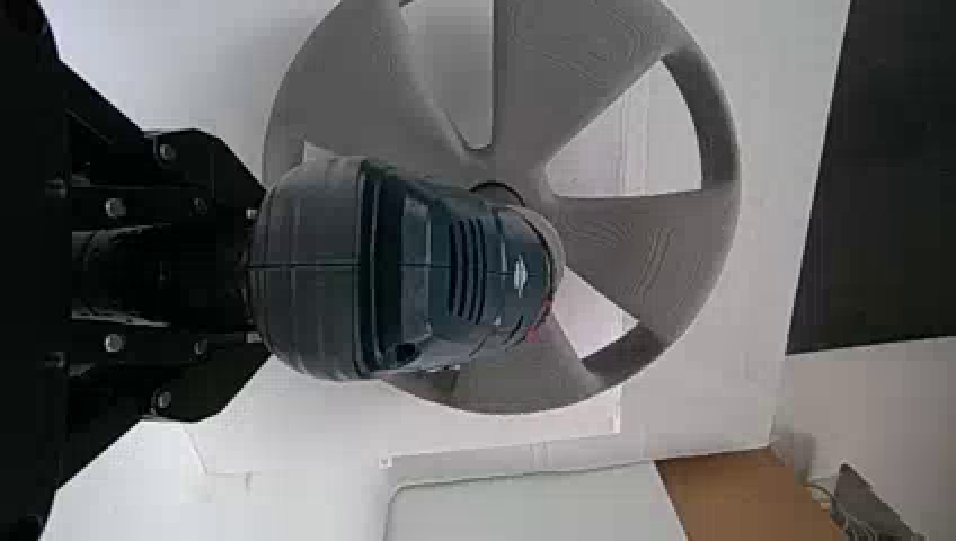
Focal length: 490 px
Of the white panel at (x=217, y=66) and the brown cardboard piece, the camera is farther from the brown cardboard piece.
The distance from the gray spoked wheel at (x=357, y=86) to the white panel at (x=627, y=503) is 119.5 centimeters.
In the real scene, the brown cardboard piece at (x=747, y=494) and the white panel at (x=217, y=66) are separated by 136.0 centimeters, point to point.
